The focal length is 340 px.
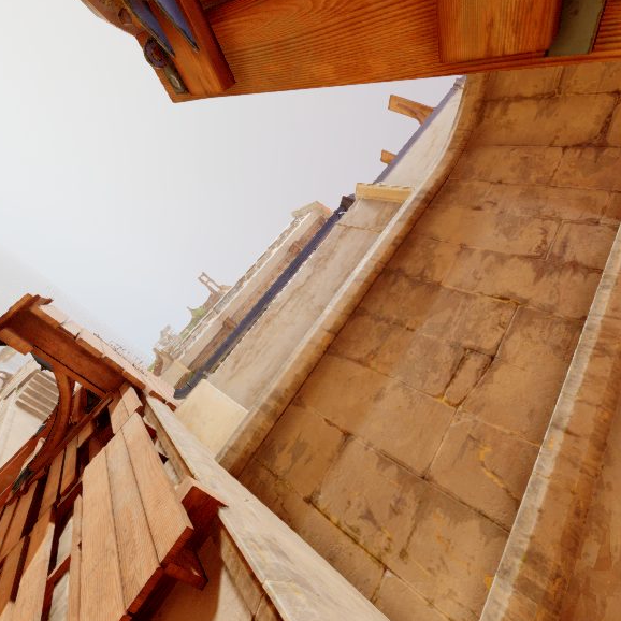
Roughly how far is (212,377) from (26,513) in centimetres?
214

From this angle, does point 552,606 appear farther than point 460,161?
No

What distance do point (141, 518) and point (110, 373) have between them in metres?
2.89

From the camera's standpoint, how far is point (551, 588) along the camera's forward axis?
217 centimetres

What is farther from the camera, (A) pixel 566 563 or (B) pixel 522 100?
(B) pixel 522 100

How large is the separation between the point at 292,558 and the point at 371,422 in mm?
1454

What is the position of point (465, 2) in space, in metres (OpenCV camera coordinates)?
(0.31, -0.61, 0.67)

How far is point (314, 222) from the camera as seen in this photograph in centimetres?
2788

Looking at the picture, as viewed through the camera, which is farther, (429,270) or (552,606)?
(429,270)

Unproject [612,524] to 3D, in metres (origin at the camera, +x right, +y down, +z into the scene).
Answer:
(2.55, 1.80, 2.92)

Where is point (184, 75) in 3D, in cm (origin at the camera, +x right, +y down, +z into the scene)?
(-49, -91, 132)

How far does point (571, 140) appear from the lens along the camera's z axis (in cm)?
453

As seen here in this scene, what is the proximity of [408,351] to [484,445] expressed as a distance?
1.10 metres

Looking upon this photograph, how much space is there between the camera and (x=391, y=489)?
9.55 feet

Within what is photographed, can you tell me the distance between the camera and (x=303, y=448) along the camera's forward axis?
338cm

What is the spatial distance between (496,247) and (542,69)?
2926 millimetres

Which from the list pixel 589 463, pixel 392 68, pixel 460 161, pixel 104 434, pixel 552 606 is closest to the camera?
pixel 392 68

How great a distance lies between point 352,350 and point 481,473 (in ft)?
5.42

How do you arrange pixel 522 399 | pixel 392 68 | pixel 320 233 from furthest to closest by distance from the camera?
pixel 320 233 → pixel 522 399 → pixel 392 68

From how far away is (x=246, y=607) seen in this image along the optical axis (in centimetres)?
144

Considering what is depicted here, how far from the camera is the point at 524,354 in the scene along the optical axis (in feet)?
10.5

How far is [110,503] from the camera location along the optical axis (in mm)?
2219

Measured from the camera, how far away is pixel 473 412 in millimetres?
3057
